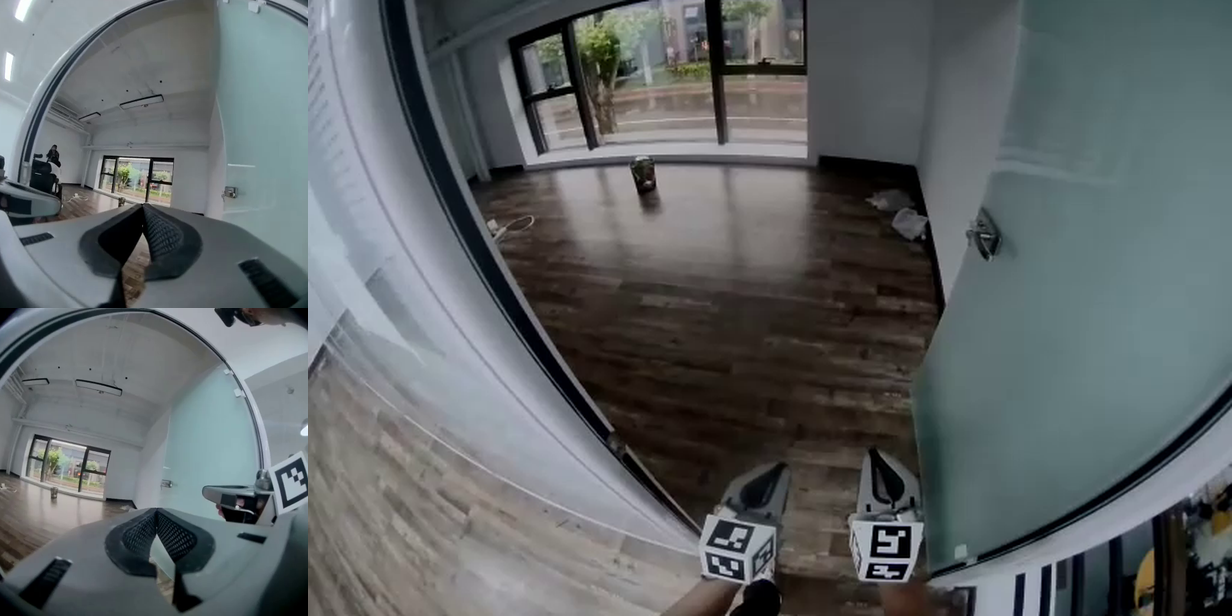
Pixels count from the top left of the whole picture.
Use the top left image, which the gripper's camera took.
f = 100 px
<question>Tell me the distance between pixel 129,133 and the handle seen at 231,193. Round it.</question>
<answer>3.9 meters</answer>
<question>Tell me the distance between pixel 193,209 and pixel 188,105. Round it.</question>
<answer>3.1 meters</answer>
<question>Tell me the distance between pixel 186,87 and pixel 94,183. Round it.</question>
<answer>5.2 meters</answer>
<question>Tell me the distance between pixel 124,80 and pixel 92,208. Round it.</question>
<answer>3.5 meters</answer>
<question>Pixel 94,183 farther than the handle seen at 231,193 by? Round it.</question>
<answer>3.6 meters</answer>
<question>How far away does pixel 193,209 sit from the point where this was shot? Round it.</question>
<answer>2.8 meters</answer>
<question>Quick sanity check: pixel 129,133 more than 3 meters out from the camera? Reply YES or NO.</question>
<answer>YES</answer>
